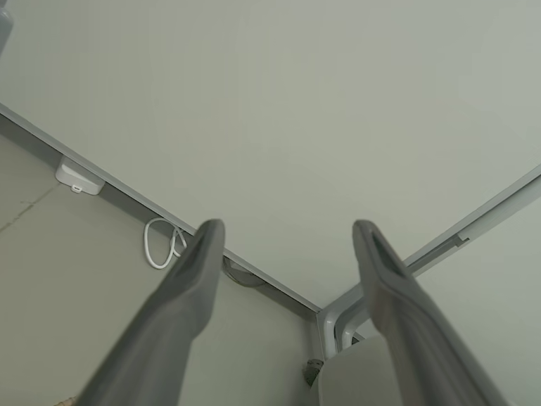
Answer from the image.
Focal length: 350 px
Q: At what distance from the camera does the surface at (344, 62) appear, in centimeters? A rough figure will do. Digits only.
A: 61
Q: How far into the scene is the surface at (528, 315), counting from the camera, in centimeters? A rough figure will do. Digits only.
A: 94
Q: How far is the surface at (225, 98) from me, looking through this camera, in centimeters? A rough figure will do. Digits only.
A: 66
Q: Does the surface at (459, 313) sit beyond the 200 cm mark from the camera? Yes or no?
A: No
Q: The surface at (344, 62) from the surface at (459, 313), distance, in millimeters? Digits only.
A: 787
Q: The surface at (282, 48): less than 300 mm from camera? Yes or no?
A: No
